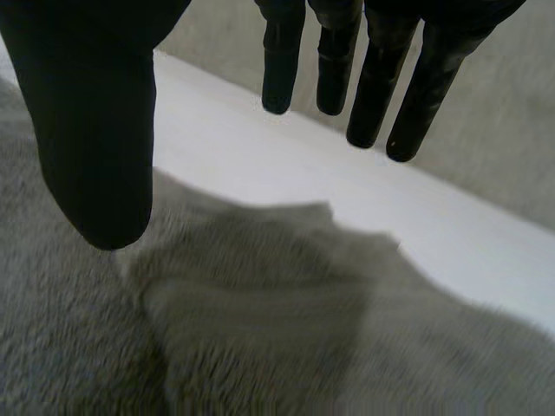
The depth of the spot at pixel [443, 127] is 0.547 m.
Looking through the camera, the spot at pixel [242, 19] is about 0.645 m away.
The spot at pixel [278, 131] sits 0.558 m from the camera.
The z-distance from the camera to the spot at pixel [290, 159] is 0.498 m.
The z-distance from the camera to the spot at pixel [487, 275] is 0.399 m.
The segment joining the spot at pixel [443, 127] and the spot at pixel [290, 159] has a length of 0.260 m.
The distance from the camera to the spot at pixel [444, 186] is 0.553 m.
